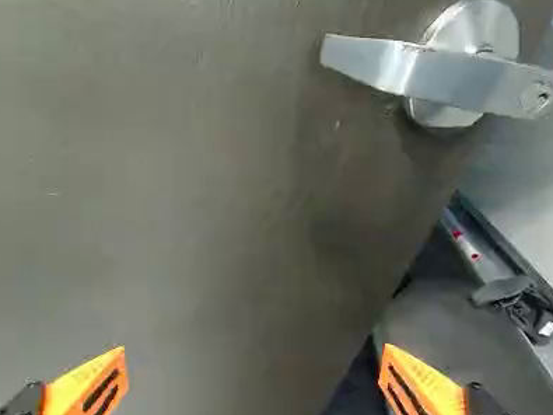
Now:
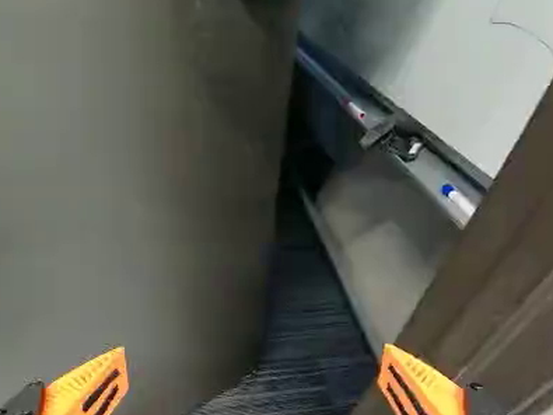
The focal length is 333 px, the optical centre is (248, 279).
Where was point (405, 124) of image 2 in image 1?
[540, 292]
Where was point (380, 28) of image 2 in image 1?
[518, 167]
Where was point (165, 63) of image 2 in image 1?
[262, 189]
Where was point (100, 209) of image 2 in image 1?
[111, 342]
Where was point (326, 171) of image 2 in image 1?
[402, 285]
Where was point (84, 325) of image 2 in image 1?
out of view
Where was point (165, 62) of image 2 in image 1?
[262, 187]
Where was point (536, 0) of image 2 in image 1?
out of view
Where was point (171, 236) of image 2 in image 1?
[200, 380]
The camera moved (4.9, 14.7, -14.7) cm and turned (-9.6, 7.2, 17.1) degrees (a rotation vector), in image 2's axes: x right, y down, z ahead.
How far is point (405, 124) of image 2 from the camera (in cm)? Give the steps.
Match in image 1: (540, 292)
Lens distortion: small
With the camera's turn undone = (540, 292) rotated by (9.6, -7.2, -17.1) degrees = (464, 163)
Disparity in x = 464 - 405 = 59 px
Pixels from centre = 464 - 248 = 216 px
Depth = (focal length * move right - pixels from centre * move ahead) / disparity = (333 * 4.9 - 216 * (-14.7)) / 59 = (1631.7 - (-3175.2)) / 59 = 4806.9 / 59 = 81.5 cm
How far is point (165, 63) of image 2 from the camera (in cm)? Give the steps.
Match in image 1: (262, 189)
Lens distortion: small
With the camera's turn undone = (262, 189) rotated by (9.6, -7.2, -17.1) degrees = (182, 132)
Disparity in y = 132 - 63 = 69 px
Pixels from centre = 132 - 279 = -147 px
Depth = (focal length * move down - pixels from centre * move ahead) / disparity = (333 * 14.7 - (-147) * (-14.7)) / 69 = (4895.1 - 2160.9) / 69 = 2734.2 / 69 = 39.6 cm
